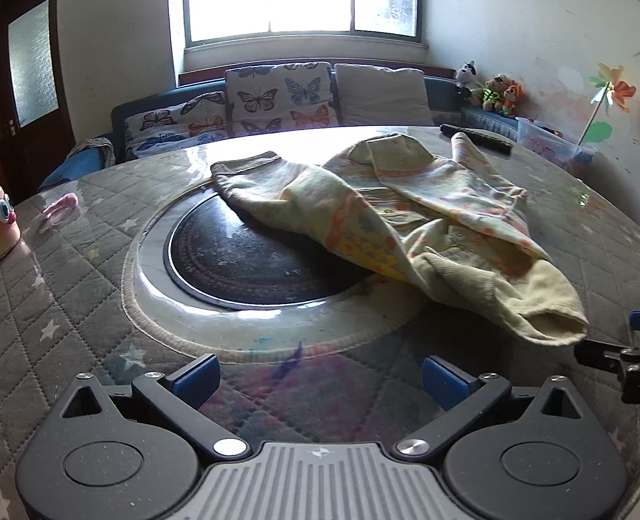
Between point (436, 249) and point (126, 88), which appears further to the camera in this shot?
point (126, 88)

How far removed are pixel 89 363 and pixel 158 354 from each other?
0.185 feet

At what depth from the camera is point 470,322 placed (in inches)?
7.41

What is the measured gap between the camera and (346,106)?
1.694 metres

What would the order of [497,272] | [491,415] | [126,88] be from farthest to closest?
1. [126,88]
2. [497,272]
3. [491,415]

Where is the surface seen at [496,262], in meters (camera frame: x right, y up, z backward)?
(0.135, 0.000, -0.214)

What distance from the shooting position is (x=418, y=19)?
7.129 ft

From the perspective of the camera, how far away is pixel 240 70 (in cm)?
149.5

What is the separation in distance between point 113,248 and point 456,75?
95.31 inches

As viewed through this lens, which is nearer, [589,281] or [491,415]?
[491,415]

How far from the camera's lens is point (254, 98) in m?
1.552

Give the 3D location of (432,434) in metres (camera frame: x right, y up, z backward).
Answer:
(0.026, -0.040, -0.062)

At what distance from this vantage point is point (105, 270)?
0.245m

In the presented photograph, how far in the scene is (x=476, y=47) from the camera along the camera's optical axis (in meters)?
1.723

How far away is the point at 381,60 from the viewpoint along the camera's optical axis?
2.127 metres

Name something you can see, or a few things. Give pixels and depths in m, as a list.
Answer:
- garment (404, 220): 0.276 m
- round dark inset (244, 262): 0.246 m
- table (66, 289): 0.226 m

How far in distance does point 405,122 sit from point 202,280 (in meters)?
1.834

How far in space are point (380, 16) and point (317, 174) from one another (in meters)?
2.909
